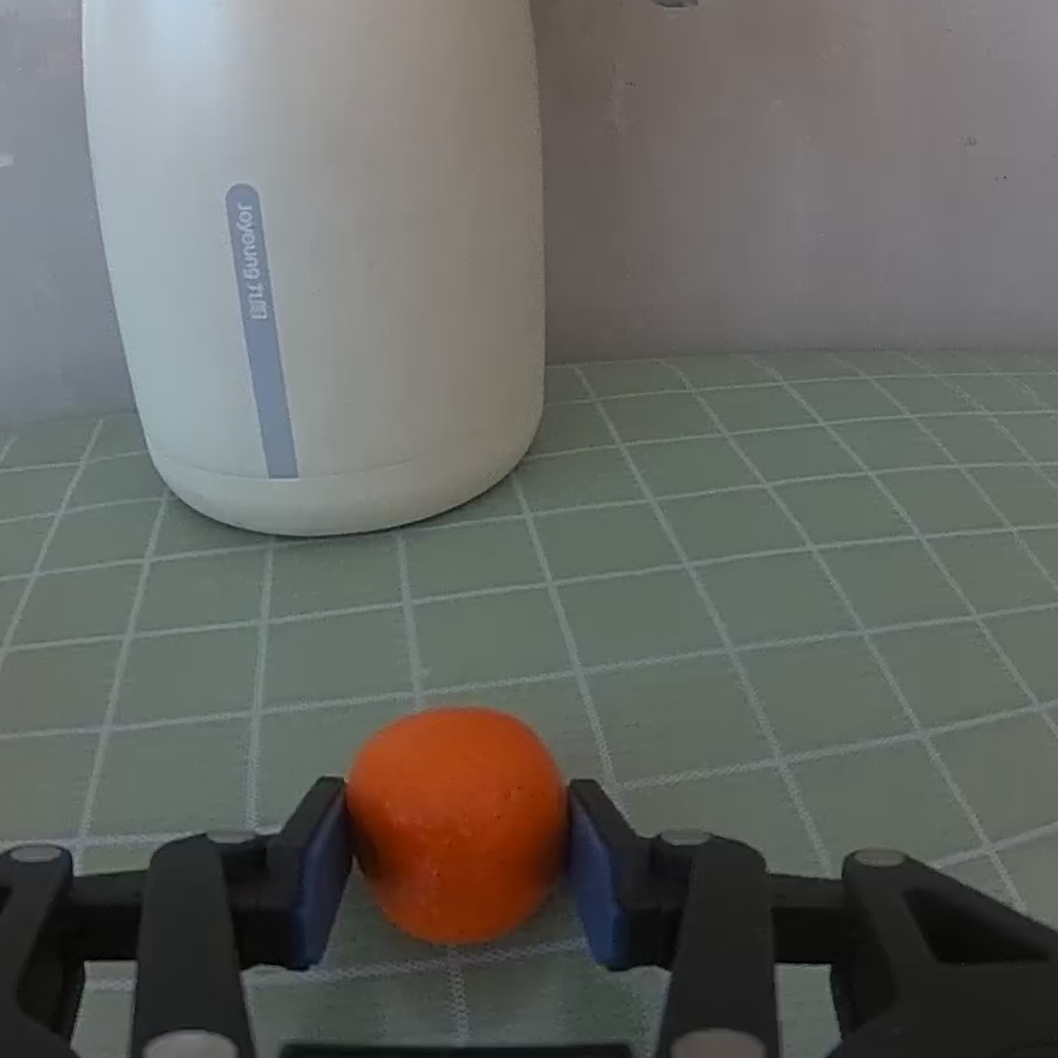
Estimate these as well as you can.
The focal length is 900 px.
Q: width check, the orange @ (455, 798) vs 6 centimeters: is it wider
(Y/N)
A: N
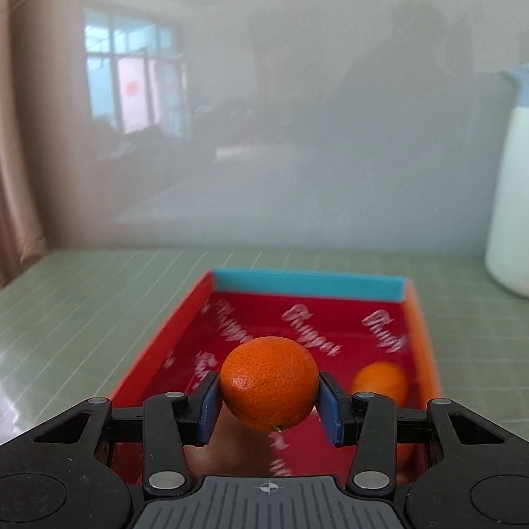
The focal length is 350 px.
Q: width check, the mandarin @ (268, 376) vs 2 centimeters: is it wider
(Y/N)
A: Y
